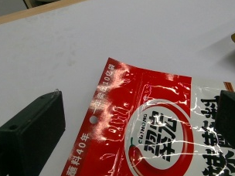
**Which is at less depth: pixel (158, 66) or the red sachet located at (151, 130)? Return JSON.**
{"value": "red sachet located at (151, 130)"}

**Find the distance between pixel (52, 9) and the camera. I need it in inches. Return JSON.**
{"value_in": 14.0}

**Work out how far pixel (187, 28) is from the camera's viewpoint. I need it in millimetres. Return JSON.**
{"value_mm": 275}

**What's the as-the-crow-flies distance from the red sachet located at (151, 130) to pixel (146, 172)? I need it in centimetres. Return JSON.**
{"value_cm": 3.7}

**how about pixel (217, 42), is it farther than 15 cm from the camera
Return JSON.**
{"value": true}

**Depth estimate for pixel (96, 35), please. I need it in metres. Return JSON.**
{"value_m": 0.282}

